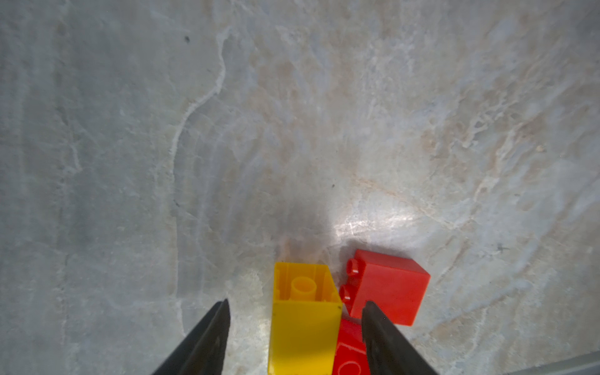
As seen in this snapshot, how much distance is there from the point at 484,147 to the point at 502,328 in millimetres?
121

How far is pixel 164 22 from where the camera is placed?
0.09 m

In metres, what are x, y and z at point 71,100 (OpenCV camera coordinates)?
(-0.105, -0.040, 0.098)

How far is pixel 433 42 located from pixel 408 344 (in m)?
0.12

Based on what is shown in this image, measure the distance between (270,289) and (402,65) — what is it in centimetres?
13.4

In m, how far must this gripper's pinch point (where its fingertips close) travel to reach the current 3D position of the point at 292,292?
0.01

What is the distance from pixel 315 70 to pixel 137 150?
0.10 m

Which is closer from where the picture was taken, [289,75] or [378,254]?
[289,75]

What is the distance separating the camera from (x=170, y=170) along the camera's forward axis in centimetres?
10.8

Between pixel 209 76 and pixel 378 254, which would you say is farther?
pixel 378 254

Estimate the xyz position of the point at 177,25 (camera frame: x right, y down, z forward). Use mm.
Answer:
(-53, -70, 95)

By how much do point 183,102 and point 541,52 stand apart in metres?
0.18

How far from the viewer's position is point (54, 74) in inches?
3.77

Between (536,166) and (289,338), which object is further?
(536,166)

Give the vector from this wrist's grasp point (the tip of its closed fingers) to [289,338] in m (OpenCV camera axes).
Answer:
(-0.002, 0.012, 0.003)

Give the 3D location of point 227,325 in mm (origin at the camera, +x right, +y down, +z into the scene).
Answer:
(-29, 55, 92)

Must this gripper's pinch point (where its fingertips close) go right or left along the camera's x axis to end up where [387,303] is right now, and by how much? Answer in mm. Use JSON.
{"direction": "right", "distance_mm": 52}

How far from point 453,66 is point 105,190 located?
18.7 cm

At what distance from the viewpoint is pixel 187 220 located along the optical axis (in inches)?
4.48

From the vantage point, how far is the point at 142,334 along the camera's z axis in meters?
0.13

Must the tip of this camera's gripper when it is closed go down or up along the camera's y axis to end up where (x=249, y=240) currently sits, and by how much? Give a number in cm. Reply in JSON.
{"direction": "up", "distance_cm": 2.5}

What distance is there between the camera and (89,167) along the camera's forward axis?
105mm

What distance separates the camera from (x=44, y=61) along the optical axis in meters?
0.09

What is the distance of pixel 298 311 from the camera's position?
0.09m

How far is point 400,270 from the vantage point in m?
0.11
